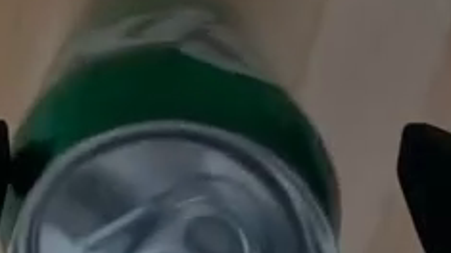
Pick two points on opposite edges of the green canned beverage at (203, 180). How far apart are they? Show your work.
Physical size ≈ 5.6 cm
Edges: (14, 180), (334, 180)
Size in pixels = 334 - 14 = 320 px
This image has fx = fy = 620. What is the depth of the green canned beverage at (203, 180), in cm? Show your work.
Depth = focal length · physical size / size in pixels = 620 · 5.6 / 320 = 10.8 cm
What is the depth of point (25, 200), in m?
0.10
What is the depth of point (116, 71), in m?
0.12
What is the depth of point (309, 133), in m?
0.12
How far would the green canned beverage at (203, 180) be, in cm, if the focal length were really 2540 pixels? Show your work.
Depth = focal length · physical size / size in pixels = 2540 · 5.6 / 320 = 44.5 cm
